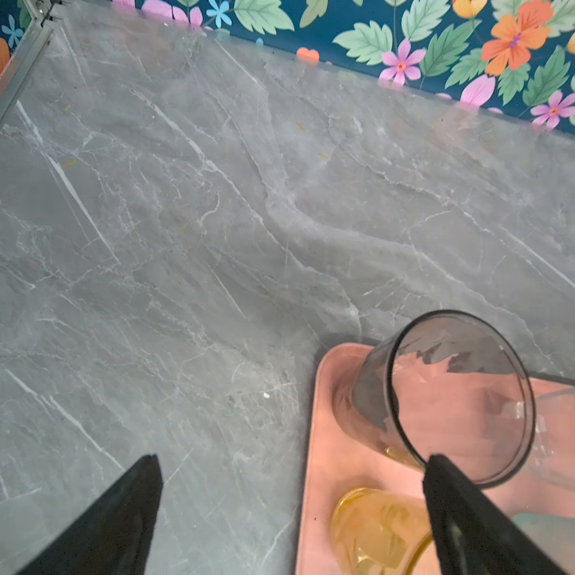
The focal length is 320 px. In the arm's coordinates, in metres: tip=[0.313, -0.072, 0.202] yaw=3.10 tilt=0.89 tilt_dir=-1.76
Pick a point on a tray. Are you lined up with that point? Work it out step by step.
Tray: at (315, 468)
Going straight down, the gripper lands at: (251, 453)
Error right in the picture ≈ 0.055 m
Error up in the picture ≈ -0.012 m
Picture right, in the arm's axes = (cos(yaw), sin(yaw)) = (cos(3.10), sin(3.10)) = (-0.999, 0.042)
Picture up, in the arm's axes = (-sin(yaw), cos(yaw)) = (-0.042, -0.999)
Move = error right × picture right + error up × picture up = 0.055 × (-0.999, 0.042) + (-0.012) × (-0.042, -0.999) = (-0.054, 0.014) m
Target = tip + move = (0.313, -0.072) + (-0.054, 0.014) = (0.259, -0.058) m
Length of the move = √((-0.054)² + 0.014²) = 0.056 m
Lined up (within 0.02 m)? 0.056 ≥ 0.02, so no
